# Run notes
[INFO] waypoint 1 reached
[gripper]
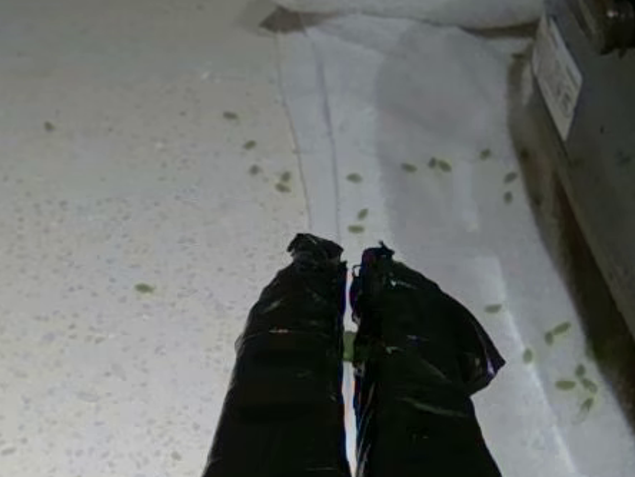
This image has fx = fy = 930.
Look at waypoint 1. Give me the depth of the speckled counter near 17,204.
46.2 cm

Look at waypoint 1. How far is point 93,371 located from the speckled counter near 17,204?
12.0 cm

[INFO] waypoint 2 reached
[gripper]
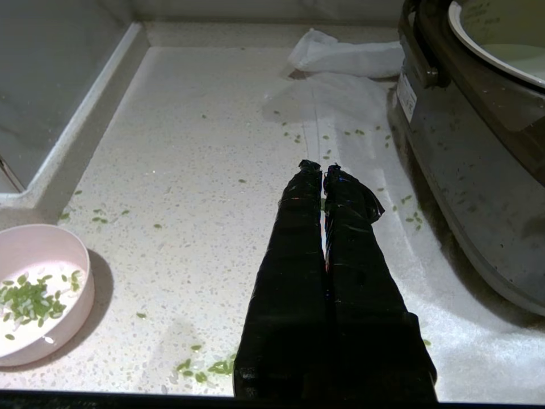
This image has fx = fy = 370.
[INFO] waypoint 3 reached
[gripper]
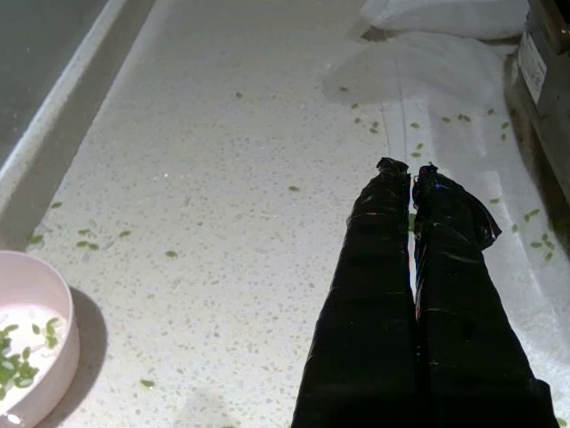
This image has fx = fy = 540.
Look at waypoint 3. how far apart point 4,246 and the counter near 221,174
16.0 cm

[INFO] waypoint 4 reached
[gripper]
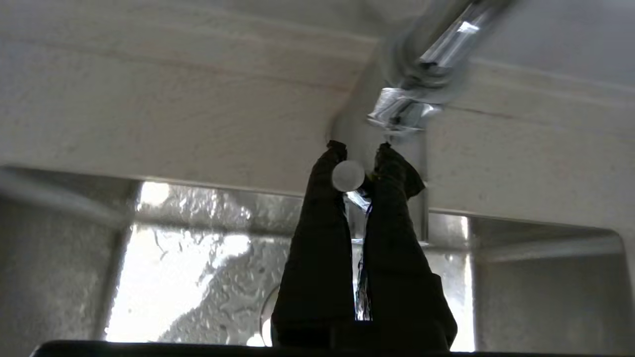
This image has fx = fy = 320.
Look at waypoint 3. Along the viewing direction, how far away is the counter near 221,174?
44.8 cm

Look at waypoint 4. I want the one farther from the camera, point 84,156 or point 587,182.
point 587,182

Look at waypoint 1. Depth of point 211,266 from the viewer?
43.6 cm

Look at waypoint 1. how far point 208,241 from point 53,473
14.5 cm

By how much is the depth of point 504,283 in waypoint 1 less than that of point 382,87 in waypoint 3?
7.6 cm

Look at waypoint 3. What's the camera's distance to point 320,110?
49.6 cm

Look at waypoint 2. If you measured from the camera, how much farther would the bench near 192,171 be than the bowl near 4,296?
11.3 cm

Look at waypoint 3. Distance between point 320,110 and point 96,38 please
22.0 cm

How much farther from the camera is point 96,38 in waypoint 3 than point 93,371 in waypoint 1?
14.2 cm

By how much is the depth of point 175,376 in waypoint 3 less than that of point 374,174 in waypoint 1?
16.2 cm

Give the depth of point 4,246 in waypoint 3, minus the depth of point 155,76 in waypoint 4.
16.4 cm

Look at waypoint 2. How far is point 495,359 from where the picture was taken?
28.5 cm

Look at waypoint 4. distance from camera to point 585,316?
29.9 cm

